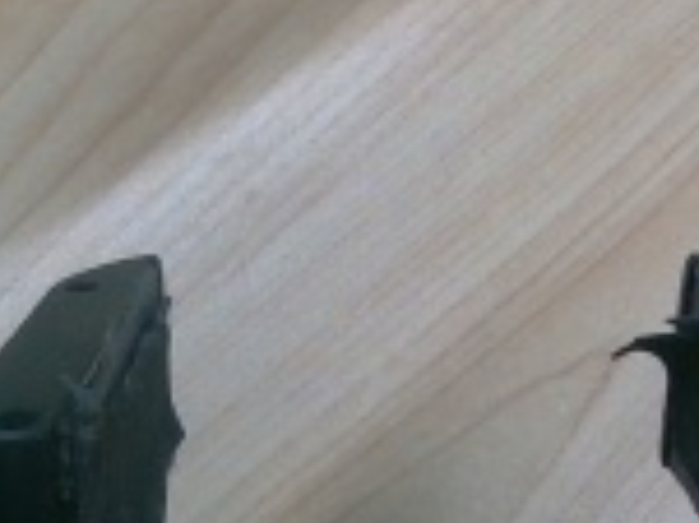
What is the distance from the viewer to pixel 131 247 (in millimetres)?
155

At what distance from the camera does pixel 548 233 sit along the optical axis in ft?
0.533

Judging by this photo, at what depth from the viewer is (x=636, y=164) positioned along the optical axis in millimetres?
170

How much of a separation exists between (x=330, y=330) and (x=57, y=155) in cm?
5.2

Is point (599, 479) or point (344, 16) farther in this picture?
point (344, 16)

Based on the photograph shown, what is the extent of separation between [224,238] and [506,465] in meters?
0.055

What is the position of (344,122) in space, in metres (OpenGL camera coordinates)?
(-0.001, 0.022, -0.168)

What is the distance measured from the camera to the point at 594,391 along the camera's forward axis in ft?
0.498

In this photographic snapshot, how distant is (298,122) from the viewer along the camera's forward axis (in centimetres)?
16.7

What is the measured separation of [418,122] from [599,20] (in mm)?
40

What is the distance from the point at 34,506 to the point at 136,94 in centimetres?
11.0

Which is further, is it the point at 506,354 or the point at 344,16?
the point at 344,16

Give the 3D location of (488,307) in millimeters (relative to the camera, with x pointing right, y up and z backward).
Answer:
(22, -7, -156)

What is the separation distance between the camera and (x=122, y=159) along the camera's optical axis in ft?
0.530

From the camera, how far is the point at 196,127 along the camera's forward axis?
165mm

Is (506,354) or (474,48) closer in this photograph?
(506,354)

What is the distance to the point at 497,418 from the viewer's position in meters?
0.149

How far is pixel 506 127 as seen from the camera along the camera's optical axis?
0.170 m

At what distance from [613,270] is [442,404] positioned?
0.036 metres

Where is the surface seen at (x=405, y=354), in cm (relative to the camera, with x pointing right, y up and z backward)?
(0.8, -1.4, -15.2)

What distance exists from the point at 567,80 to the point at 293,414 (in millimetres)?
76
